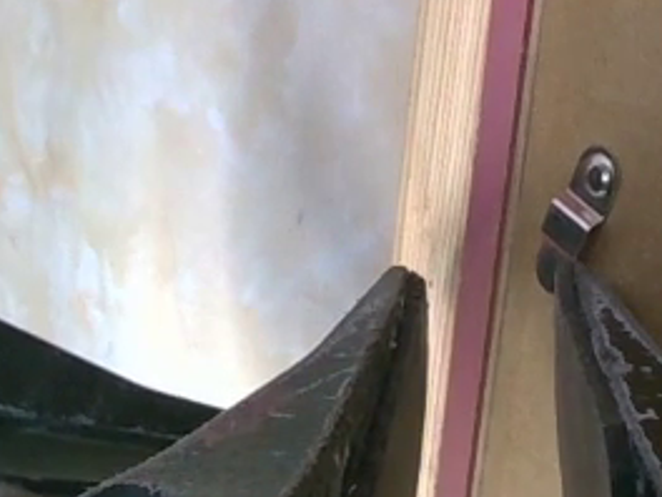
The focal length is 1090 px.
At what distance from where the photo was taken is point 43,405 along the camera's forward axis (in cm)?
16.0

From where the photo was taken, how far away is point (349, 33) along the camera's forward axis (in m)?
0.200

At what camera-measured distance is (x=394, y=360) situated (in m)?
0.117

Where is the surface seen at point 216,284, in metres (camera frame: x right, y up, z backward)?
(-0.024, -0.008, -0.255)

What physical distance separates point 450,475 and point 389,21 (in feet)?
0.255

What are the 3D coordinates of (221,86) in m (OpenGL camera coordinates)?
(-0.023, 0.035, -0.240)

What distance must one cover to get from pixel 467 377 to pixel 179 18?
0.392ft

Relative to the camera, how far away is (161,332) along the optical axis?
0.928 feet

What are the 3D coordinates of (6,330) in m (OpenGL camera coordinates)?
(-0.044, -0.011, -0.161)

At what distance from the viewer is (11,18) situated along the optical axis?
332 millimetres

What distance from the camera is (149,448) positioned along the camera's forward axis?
0.544 feet

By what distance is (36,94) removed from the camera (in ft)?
1.066

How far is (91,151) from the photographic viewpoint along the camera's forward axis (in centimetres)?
29.9

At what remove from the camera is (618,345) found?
10.9cm

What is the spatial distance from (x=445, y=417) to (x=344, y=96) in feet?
0.209
